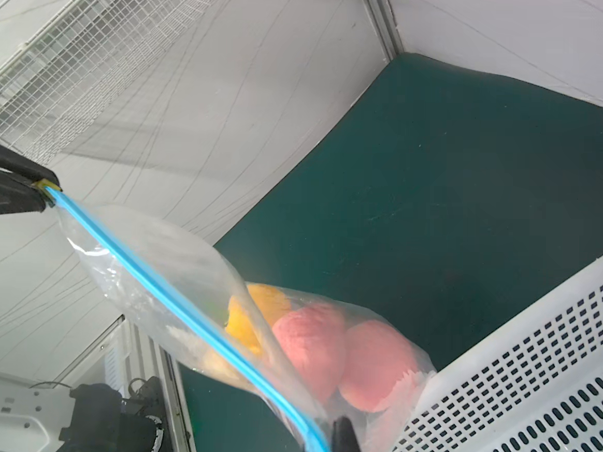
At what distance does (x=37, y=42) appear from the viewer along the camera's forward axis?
1.655ft

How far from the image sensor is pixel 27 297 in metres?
0.693

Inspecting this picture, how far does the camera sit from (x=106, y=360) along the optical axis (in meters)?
0.722

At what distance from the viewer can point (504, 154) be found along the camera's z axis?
498mm

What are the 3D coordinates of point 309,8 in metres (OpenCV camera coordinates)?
(0.016, -0.366, 0.647)

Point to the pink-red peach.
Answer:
(310, 338)

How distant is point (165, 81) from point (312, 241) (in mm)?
351

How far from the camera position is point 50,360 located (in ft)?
2.552

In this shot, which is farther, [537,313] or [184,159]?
[184,159]

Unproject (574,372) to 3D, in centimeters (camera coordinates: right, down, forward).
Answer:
(26.1, 13.1, 31.2)

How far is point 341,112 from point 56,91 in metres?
0.510

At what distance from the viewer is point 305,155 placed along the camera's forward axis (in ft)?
2.562

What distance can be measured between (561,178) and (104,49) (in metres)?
0.661

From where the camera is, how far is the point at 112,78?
564 millimetres

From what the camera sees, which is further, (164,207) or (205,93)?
(164,207)

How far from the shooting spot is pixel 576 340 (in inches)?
11.67

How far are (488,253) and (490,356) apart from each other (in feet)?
0.615

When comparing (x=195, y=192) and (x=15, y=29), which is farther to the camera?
(x=195, y=192)
